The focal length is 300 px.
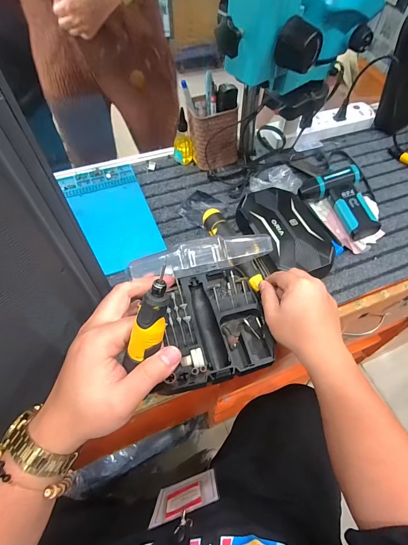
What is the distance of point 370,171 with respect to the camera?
0.655 m

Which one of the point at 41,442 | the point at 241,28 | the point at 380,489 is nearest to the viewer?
the point at 41,442

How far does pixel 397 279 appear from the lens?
496 millimetres

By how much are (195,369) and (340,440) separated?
0.631 ft

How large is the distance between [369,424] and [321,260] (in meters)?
0.243

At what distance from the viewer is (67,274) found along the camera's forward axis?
300mm

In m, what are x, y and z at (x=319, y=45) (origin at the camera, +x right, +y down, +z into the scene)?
(0.150, -0.286, 0.412)

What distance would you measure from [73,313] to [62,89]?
768 mm

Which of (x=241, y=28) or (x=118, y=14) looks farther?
(x=118, y=14)

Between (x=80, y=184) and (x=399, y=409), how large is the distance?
133.0 centimetres

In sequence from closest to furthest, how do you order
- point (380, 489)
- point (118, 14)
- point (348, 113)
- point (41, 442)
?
1. point (41, 442)
2. point (380, 489)
3. point (348, 113)
4. point (118, 14)

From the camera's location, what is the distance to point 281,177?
0.634 meters

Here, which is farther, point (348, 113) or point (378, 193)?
point (348, 113)

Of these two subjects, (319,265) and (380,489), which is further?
(319,265)

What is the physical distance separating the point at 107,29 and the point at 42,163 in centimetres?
76.8

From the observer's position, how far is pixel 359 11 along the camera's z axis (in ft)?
1.486

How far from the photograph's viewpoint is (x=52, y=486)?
256mm

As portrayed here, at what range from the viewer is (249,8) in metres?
0.391

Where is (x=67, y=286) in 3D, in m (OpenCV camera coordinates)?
(-0.134, 0.016, 0.312)

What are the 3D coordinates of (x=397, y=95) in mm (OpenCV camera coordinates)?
(416, -373, 664)

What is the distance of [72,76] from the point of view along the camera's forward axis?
833 mm

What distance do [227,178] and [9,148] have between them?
0.478m

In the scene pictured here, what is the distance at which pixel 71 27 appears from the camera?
0.700 metres
